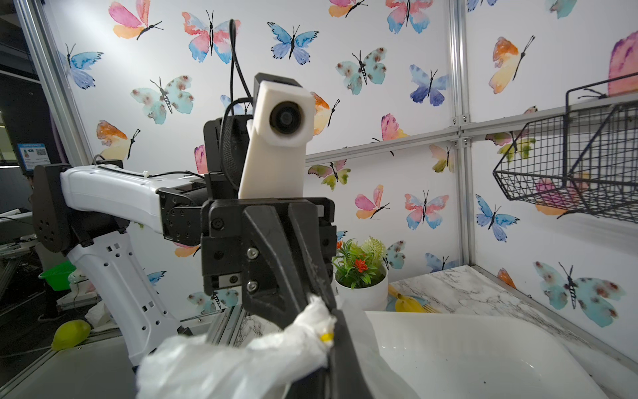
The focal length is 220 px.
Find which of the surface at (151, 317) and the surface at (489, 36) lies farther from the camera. the surface at (489, 36)
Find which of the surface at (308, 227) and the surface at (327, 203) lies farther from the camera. the surface at (327, 203)
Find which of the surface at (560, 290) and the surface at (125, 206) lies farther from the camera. the surface at (560, 290)
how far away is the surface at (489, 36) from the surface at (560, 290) About 57.1 cm, straight-line.
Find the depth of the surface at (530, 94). 47.4 cm from the camera.
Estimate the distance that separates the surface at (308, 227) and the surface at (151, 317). 37.5 cm or so.
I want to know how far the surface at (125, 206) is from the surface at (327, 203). I get 25.0 cm.
